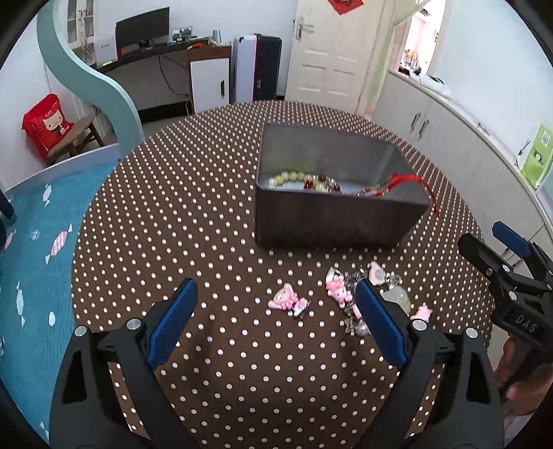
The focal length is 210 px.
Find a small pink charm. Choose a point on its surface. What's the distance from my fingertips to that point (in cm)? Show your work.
Where the fingertips would meet: pixel (276, 278), depth ≈ 13.1 cm
Small pink charm: pixel (285, 298), depth ≈ 15.4 cm
Forward = object depth − fingertip depth = 15.4 − 13.1 = 2.3 cm
Right of the fingertips ≈ 0.7 cm
Down from the fingertips ≈ 2.3 cm
Distance = √(forward² + right² + down²) = √(2.3² + 0.7² + 2.3²) = 3.3 cm
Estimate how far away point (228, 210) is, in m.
0.206
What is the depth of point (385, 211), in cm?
15.0
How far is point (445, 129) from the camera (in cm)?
67.0
